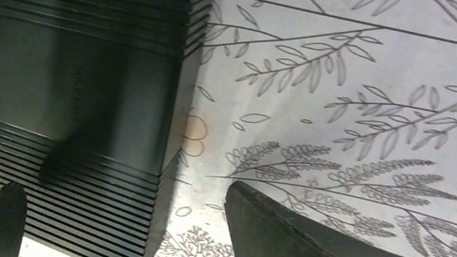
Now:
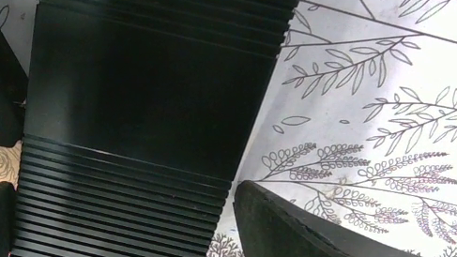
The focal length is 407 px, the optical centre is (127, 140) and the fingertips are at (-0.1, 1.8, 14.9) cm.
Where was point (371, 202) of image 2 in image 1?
[348, 209]
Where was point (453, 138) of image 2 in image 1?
[439, 145]
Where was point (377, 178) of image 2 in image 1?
[352, 184]
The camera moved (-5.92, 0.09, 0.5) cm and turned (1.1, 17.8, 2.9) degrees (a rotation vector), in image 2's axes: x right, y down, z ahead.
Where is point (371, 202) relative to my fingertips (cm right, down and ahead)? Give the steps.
In image 1: (348, 209)
Lens distortion: small
With the camera's turn undone = (348, 209) rotated by (-1.1, -17.8, -2.9) degrees = (207, 202)
Disparity in x = 207 − 371 = -164 px
Pixels from centre = 207 − 127 = 80 px
Depth = (focal length × move right − pixels from centre × move ahead) / disparity = (407 × (-5.92) − 80 × 0.5) / (-164) = (-2409.44 − 40) / (-164) = -2449.44 / (-164) = 14.9 cm
Right of the camera = (x − centre x) × depth / focal length = (371 − 127) × 14.9 / 407 = 8.9 cm
Down from the camera = (y − centre y) × depth / focal length = (202 − 140) × 14.9 / 407 = 2.3 cm
From the fingertips = (right, down, depth) − fingertips = (8.9, 2.3, 14.9) − (-0.1, 1.8, 14.9) = (9.0, 0.5, 0.0) cm
Is that point where the fingertips would close? no
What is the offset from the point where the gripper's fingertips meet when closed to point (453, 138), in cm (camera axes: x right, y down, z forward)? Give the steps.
In image 1: (439, 145)
Lens distortion: small
With the camera's turn undone = (439, 145) rotated by (-1.1, -17.8, -2.9) degrees = (273, 141)
Disparity in x = 273 − 453 = -180 px
Pixels from centre = 273 − 127 = 146 px
Depth = (focal length × move right − pixels from centre × move ahead) / disparity = (407 × (-5.92) − 146 × 0.5) / (-180) = (-2409.44 − 73) / (-180) = -2482.44 / (-180) = 13.8 cm
Right of the camera = (x − centre x) × depth / focal length = (453 − 127) × 13.8 / 407 = 11.1 cm
Down from the camera = (y − centre y) × depth / focal length = (138 − 140) × 13.8 / 407 = -0.1 cm
From the fingertips = (right, down, depth) − fingertips = (11.1, -0.1, 13.8) − (-0.1, 1.8, 14.9) = (11.2, -1.9, -1.1) cm
Is that point where the fingertips would close? no
